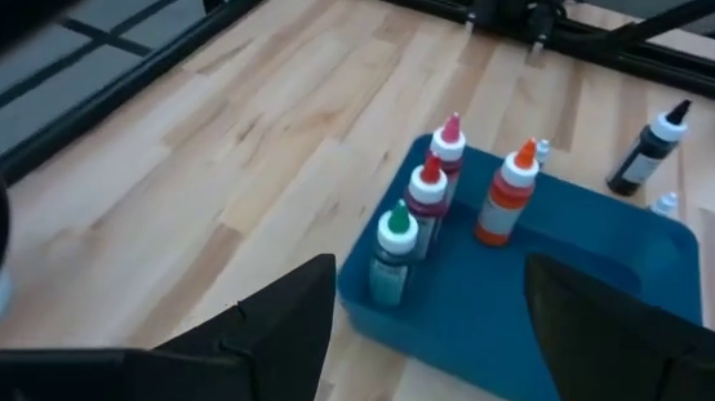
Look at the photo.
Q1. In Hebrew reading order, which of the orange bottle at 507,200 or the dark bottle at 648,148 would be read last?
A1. the orange bottle

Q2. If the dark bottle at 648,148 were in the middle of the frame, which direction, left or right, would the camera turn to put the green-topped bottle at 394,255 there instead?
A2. left

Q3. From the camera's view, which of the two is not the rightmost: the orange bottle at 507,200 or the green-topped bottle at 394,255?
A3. the green-topped bottle

